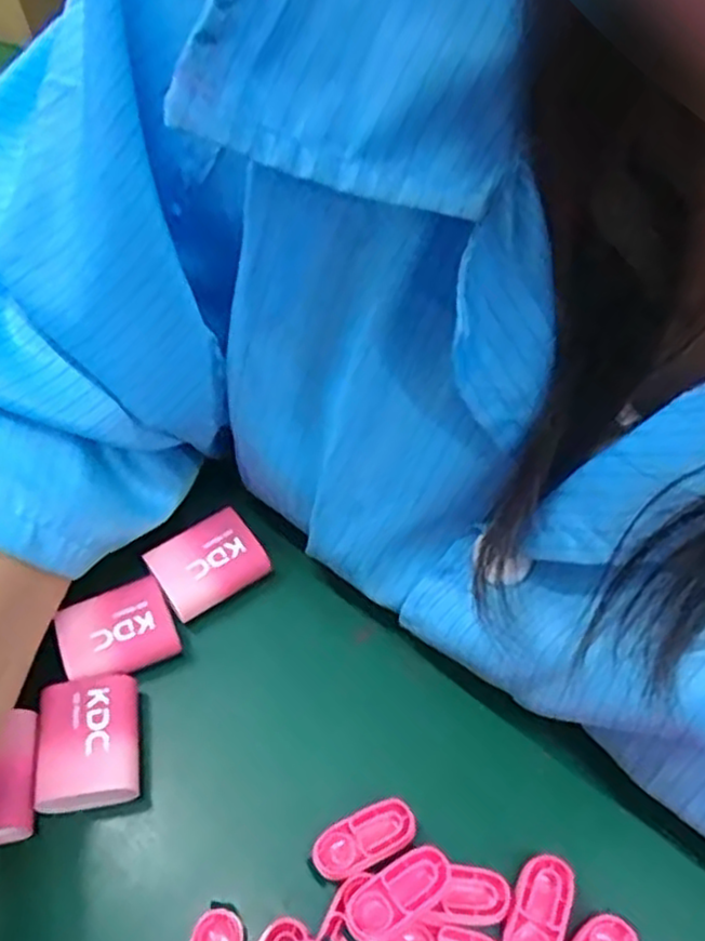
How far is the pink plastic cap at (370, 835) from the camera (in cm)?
24.4
